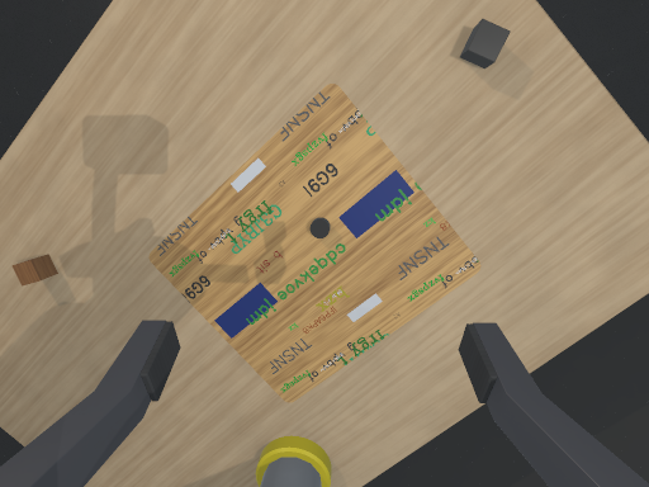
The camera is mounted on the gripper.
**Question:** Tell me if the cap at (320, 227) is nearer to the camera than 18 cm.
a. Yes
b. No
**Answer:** b.

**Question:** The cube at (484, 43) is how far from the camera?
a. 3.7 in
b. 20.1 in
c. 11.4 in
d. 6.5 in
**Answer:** c.

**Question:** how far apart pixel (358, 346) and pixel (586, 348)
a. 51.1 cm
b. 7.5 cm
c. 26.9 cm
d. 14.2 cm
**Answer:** a.

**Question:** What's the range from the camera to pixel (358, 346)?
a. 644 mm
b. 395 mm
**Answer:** b.

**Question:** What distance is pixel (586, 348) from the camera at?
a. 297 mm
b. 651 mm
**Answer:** b.

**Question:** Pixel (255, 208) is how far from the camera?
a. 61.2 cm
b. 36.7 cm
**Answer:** b.

